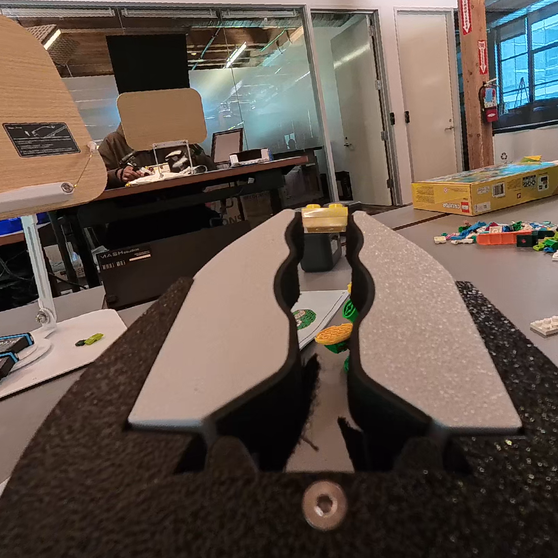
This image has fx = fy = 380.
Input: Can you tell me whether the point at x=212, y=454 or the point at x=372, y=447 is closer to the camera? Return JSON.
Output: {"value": "point at x=212, y=454"}
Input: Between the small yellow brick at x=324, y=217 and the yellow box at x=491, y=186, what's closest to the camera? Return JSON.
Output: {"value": "small yellow brick"}
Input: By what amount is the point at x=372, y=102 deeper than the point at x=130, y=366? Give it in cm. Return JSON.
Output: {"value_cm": 448.1}
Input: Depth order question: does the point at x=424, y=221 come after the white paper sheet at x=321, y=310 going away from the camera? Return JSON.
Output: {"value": true}
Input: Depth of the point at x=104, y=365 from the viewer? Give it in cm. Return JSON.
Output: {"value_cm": 7.9}
